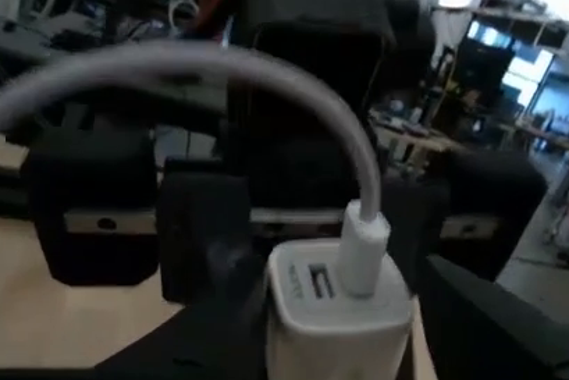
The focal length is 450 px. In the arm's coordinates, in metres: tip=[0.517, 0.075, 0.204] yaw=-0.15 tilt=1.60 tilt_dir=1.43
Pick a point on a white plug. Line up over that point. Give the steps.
White plug: pixel (340, 325)
Going straight down, the gripper lands at: (340, 275)
Offset right in the image ≈ 0.000 m
Offset up in the image ≈ -0.013 m
Image right, in the arm's axes = (cos(yaw), sin(yaw)) = (cos(-0.15), sin(-0.15)) = (0.989, -0.149)
Image up, in the arm's axes = (-sin(yaw), cos(yaw)) = (0.149, 0.989)
Move = offset right * image right + offset up * image up = 0.000 * (0.989, -0.149) + (-0.013) * (0.149, 0.989) = (-0.002, -0.013) m
New position = tip + move = (0.517, 0.075) + (-0.002, -0.013) = (0.515, 0.062) m
Length of the move = sqrt((-0.002)^2 + (-0.013)^2) = 0.013 m
Lined up before the move (within 0.02 m)? 0.013 < 0.02, so yes
